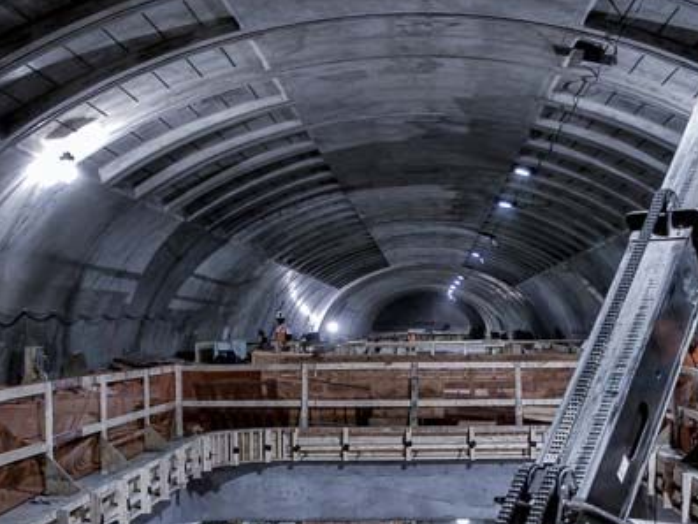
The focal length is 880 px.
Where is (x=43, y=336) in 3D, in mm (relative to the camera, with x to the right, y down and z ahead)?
(-5578, 1409, 16691)

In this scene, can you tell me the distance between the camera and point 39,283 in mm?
15839

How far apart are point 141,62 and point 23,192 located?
323 centimetres

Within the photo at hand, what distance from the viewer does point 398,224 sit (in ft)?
89.8

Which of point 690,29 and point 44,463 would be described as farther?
point 690,29

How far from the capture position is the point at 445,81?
1391 centimetres

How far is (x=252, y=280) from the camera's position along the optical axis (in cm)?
2637

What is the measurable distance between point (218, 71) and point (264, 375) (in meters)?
4.35

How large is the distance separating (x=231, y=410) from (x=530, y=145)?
26.1 feet

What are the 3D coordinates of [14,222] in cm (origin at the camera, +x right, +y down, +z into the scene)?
(-494, -55, 1376)

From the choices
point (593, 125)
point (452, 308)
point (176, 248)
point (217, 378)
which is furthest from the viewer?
point (452, 308)

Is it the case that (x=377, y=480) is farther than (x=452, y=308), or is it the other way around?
(x=452, y=308)

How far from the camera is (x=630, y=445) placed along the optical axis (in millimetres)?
3820

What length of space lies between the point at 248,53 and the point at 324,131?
403 centimetres

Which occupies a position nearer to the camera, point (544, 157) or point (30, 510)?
point (30, 510)

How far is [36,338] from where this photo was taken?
16.4m

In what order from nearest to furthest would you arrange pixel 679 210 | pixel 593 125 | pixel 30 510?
pixel 679 210, pixel 30 510, pixel 593 125

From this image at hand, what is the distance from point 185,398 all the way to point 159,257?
6.90 m

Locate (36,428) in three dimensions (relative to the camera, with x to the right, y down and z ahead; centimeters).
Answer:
(-303, 163, 878)

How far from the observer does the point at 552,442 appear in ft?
12.0

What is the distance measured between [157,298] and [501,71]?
35.4 feet

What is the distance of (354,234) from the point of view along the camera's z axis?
28.8 meters

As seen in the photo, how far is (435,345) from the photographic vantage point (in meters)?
22.6
